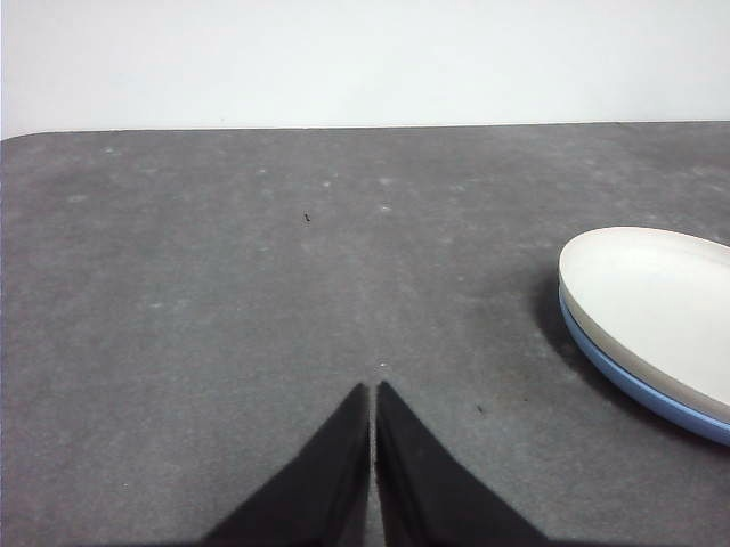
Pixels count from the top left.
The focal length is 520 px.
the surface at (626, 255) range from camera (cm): 39.5
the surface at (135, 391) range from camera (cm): 28.4
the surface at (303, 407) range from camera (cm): 28.0
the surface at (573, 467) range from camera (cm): 25.5
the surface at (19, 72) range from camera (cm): 59.9
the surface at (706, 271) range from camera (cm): 38.6
